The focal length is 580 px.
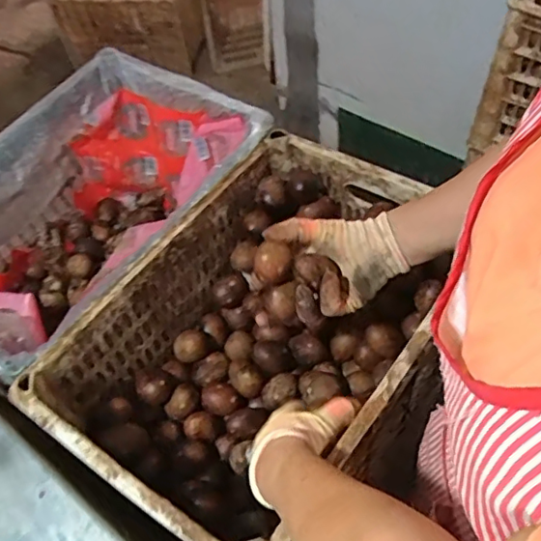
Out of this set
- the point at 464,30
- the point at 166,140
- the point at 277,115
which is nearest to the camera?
the point at 166,140

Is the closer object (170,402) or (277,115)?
(170,402)

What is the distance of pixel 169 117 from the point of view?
82.2 cm

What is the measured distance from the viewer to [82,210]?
0.898 meters

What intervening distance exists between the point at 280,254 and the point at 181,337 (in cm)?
21.1

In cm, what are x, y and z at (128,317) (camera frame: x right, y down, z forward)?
(-15.7, 5.2, 63.9)

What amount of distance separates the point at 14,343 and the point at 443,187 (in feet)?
1.526

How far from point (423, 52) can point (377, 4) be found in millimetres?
132

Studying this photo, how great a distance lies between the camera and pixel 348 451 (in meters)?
0.473

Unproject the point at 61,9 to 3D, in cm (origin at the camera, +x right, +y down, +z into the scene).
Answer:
(-66.8, -83.3, 191.8)

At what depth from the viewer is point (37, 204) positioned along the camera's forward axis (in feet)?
2.740

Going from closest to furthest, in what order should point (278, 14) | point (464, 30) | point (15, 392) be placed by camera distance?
point (15, 392), point (464, 30), point (278, 14)

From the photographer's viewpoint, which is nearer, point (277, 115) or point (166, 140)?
point (166, 140)

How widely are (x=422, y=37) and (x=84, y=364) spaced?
92.6cm

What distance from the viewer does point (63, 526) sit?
0.436 metres

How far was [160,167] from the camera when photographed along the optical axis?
910 mm

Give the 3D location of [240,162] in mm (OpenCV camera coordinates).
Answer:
(-36, -129, 704)

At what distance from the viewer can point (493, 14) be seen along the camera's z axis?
42.70 inches

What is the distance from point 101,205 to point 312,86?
34.84 inches

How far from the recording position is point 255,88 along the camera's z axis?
6.599ft

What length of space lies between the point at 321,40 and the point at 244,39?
0.979 metres

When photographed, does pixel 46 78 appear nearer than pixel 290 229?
No

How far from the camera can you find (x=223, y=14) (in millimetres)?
2242
